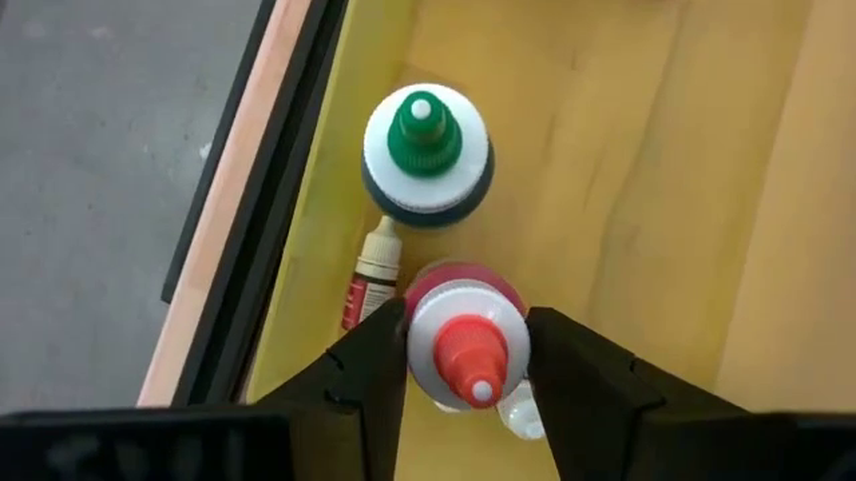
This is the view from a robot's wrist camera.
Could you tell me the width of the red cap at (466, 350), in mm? 15
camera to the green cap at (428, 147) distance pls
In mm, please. 82
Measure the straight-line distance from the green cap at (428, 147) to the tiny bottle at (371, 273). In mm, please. 96
